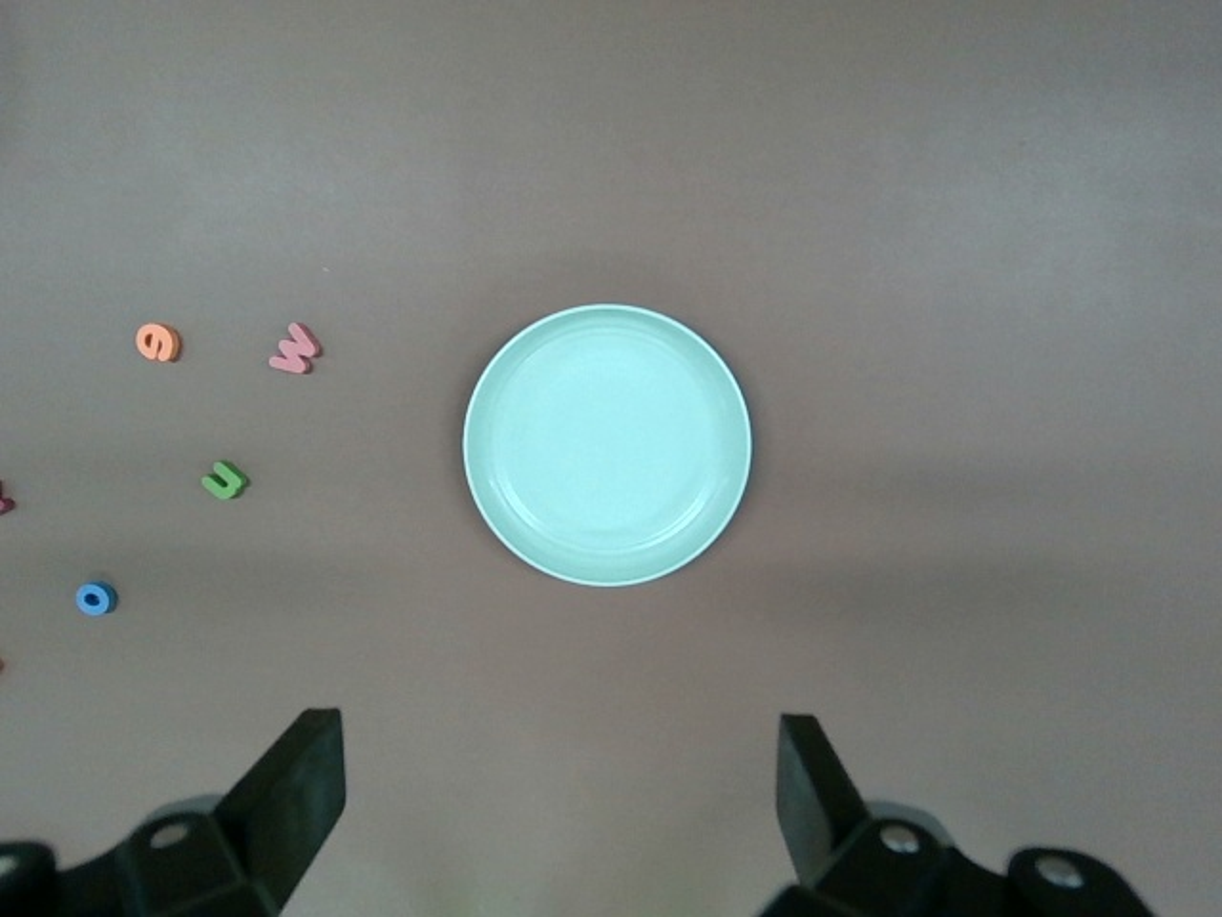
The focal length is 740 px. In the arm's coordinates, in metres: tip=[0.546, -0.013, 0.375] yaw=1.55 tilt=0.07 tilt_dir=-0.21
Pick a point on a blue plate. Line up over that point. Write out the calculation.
Blue plate: at (608, 428)
Going straight down, the gripper lands at: (602, 448)
Error right in the image ≈ 0.004 m
Error up in the image ≈ 0.014 m
Image right, in the arm's axes = (cos(yaw), sin(yaw)) = (cos(1.55), sin(1.55)) = (0.021, 1.000)
Image up, in the arm's axes = (-sin(yaw), cos(yaw)) = (-1.000, 0.021)
Move = error right × image right + error up × image up = 0.004 × (0.021, 1.000) + 0.014 × (-1.000, 0.021) = (-0.014, 0.004) m
Target = tip + move = (0.546, -0.013) + (-0.014, 0.004) = (0.532, -0.009) m
Length of the move = √((-0.014)² + 0.004²) = 0.015 m
Lined up before the move (within 0.02 m)? 0.015 < 0.02, so yes
